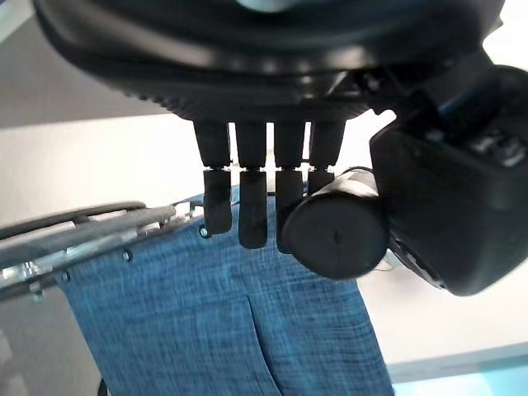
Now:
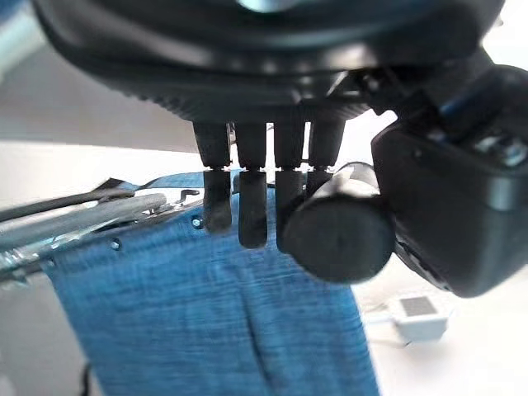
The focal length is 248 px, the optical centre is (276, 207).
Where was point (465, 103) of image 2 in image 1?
on the gripper
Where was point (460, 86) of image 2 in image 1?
on the gripper
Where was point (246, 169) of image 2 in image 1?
on the gripper
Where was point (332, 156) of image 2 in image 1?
on the gripper
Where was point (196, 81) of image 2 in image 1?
on the gripper
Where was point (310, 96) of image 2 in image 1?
on the gripper
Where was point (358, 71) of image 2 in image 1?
on the gripper
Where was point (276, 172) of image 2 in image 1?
on the gripper
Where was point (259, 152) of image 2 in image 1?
on the gripper
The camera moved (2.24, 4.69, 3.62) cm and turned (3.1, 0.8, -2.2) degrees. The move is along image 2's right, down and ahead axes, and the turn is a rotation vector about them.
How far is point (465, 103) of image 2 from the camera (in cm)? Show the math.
Match in image 1: it moves with the camera, so can't triangulate
Depth ≈ 5.1 cm
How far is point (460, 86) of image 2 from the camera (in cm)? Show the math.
Match in image 1: it moves with the camera, so can't triangulate
Depth ≈ 5.2 cm
